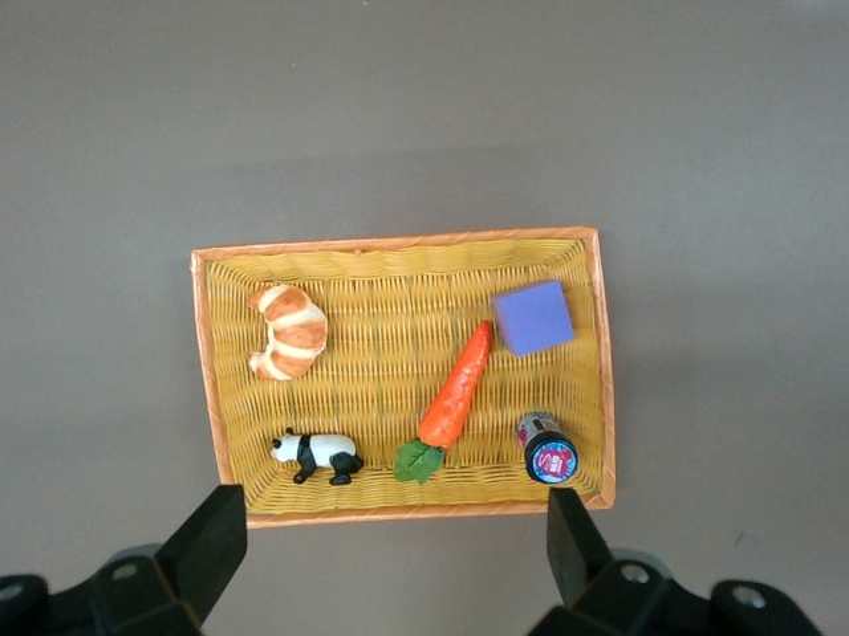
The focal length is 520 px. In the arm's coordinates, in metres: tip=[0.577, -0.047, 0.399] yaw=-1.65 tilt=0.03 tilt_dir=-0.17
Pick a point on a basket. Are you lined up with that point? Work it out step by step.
Basket: pixel (402, 298)
Spot straight below the gripper: (419, 358)
Gap right in the image ≈ -0.017 m
Gap up in the image ≈ 0.065 m
Image right, in the arm's axes = (cos(yaw), sin(yaw)) = (cos(-1.65), sin(-1.65)) = (-0.079, -0.997)
Image up, in the arm's axes = (-sin(yaw), cos(yaw)) = (0.997, -0.079)
Move = gap right × image right + gap up × image up = -0.017 × (-0.079, -0.997) + 0.065 × (0.997, -0.079) = (0.066, 0.012) m
Target = tip + move = (0.577, -0.047) + (0.066, 0.012) = (0.643, -0.035) m
Length of the move = √(0.066² + 0.012²) = 0.067 m
Lined up (within 0.02 m)? 0.067 ≥ 0.02, so no
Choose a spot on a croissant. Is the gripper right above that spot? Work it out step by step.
Croissant: pixel (296, 321)
Spot straight below the gripper: (419, 358)
Gap right in the image ≈ -0.120 m
Gap up in the image ≈ 0.046 m
Image right, in the arm's axes = (cos(yaw), sin(yaw)) = (cos(-1.65), sin(-1.65)) = (-0.079, -0.997)
Image up, in the arm's axes = (-sin(yaw), cos(yaw)) = (0.997, -0.079)
Move = gap right × image right + gap up × image up = -0.120 × (-0.079, -0.997) + 0.046 × (0.997, -0.079) = (0.055, 0.116) m
Target = tip + move = (0.577, -0.047) + (0.055, 0.116) = (0.632, 0.069) m
Length of the move = √(0.055² + 0.116²) = 0.128 m
Lined up (within 0.02 m)? 0.128 ≥ 0.02, so no
